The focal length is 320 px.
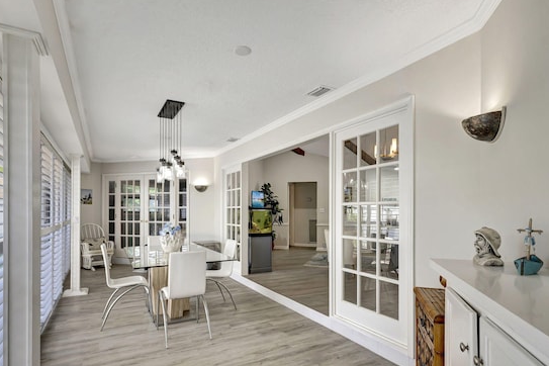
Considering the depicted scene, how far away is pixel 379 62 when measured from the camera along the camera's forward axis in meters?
2.72

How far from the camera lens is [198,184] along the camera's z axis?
283 inches

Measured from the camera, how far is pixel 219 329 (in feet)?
11.4

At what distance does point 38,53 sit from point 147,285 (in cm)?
287

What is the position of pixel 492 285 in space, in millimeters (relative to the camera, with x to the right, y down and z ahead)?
(750, 354, 1127)

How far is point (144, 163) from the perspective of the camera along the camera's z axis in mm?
7764

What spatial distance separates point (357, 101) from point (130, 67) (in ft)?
6.74

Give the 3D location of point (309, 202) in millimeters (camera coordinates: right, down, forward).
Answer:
(1212, 690, 11188)

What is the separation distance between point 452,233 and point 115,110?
376cm

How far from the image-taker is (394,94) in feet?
9.03

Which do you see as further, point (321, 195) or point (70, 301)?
point (321, 195)

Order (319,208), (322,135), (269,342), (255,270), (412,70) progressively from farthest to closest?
(319,208), (255,270), (322,135), (269,342), (412,70)

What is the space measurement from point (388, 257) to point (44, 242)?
350 cm

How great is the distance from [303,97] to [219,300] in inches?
118

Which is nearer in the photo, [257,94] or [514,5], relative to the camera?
[514,5]

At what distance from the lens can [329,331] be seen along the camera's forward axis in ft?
11.2

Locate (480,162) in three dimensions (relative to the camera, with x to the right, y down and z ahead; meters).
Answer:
(1.33, -0.13, 2.15)

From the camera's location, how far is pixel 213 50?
2446 mm

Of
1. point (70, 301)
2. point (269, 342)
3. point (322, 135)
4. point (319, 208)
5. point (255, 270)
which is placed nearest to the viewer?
point (269, 342)

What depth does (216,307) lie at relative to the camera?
420cm

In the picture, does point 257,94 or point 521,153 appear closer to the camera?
point 521,153

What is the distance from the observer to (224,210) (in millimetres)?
6789

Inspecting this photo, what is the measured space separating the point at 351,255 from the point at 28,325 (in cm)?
268
